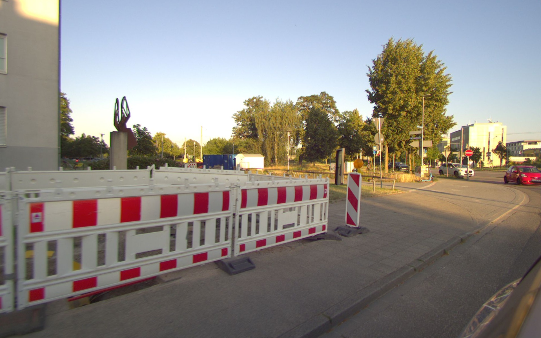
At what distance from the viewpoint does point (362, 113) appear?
179 feet

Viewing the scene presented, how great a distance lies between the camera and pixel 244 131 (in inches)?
2268

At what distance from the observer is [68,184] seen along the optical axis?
16.4 ft

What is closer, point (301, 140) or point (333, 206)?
point (333, 206)

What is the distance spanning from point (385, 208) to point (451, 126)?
103ft

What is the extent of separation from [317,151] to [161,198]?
41.8m

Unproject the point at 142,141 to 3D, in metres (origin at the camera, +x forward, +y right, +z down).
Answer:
(38.58, -17.20, -3.18)

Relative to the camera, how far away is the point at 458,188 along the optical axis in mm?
15600

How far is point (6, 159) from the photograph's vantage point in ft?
35.5

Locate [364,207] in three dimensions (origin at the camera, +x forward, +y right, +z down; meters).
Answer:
(8.60, 2.99, 1.22)

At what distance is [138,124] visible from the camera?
3868 cm

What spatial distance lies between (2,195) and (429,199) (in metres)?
12.2

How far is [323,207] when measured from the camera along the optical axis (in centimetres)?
832

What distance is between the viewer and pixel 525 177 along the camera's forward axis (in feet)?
67.7

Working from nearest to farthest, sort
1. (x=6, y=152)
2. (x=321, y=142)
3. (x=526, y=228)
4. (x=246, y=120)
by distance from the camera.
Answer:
(x=526, y=228) < (x=6, y=152) < (x=321, y=142) < (x=246, y=120)

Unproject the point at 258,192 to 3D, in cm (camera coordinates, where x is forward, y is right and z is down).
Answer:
(399, -12, 37)

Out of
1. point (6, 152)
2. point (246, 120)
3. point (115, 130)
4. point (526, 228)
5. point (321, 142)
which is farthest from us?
point (246, 120)

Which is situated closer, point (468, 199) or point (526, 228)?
point (526, 228)

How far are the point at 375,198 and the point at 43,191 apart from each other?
9.93 meters

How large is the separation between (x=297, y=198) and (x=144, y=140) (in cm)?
3845

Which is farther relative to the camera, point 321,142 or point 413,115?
point 321,142

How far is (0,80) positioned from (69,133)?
6099 cm

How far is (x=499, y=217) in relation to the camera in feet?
25.4
